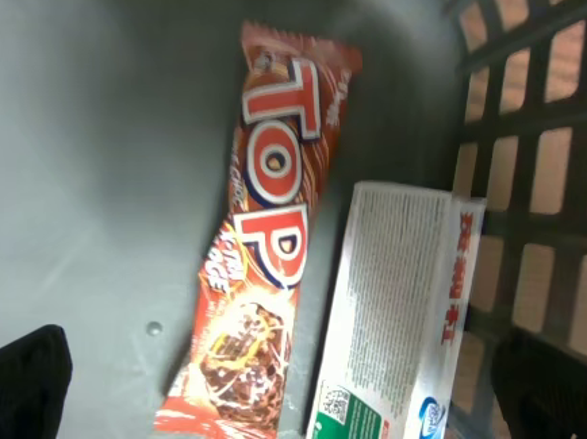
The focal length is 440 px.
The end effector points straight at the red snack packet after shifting 0.02 meters left and 0.09 meters down.
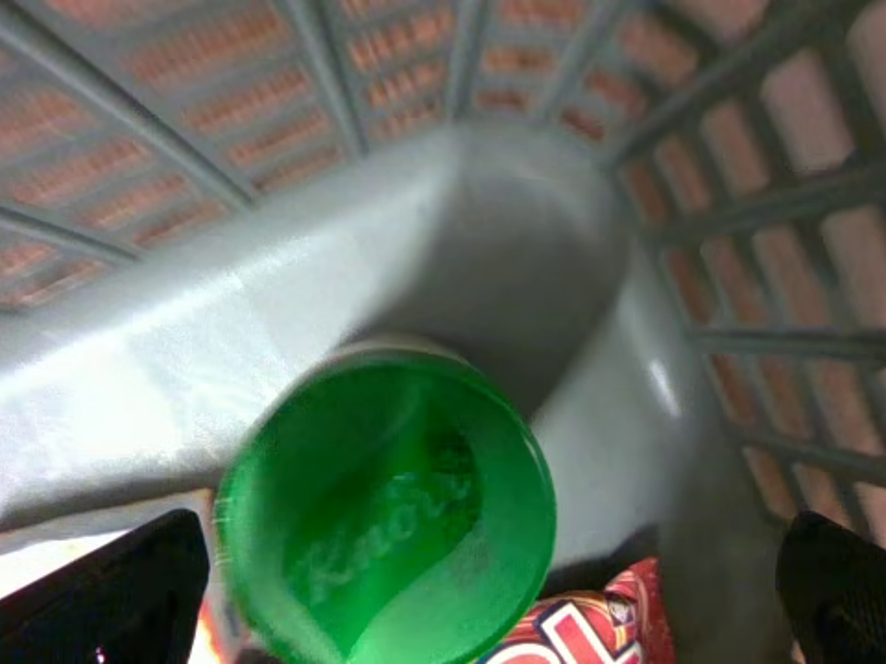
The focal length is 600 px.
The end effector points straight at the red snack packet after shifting 0.03 meters right and 0.10 meters down.
